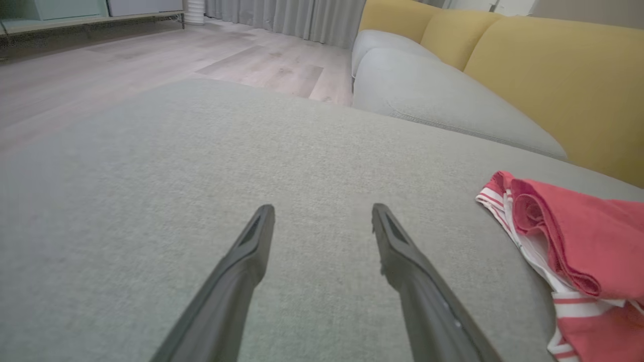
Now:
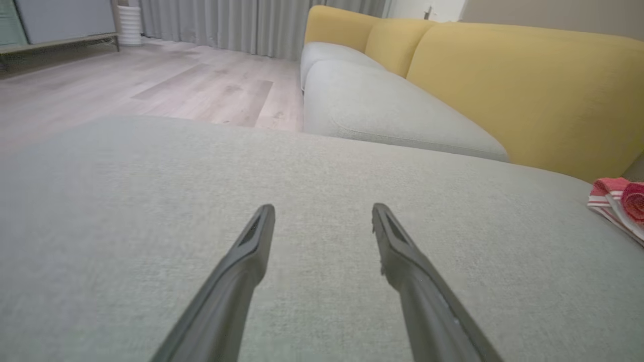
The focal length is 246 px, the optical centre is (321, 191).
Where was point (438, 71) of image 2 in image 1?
[500, 66]
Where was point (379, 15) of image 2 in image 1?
[440, 5]
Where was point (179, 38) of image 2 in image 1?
[237, 20]
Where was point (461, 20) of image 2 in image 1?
[530, 14]
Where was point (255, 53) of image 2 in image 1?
[308, 39]
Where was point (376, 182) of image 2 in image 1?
[434, 154]
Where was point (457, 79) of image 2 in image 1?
[520, 76]
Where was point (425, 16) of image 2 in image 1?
[491, 8]
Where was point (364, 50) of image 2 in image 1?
[420, 41]
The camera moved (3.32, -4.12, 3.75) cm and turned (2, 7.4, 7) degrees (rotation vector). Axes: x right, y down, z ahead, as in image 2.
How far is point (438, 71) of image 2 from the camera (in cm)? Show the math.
Match in image 1: (500, 66)
Lens distortion: small
Without the rotation = (500, 66) rotated by (-2, -7.4, -7) degrees = (439, 68)
Parallax in y = 68 − 71 = -3 px, too small to triangulate
Depth ≈ 119.0 cm
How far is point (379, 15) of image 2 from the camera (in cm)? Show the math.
Match in image 1: (440, 5)
Lens distortion: too large to triangulate
Depth ≈ 316.3 cm
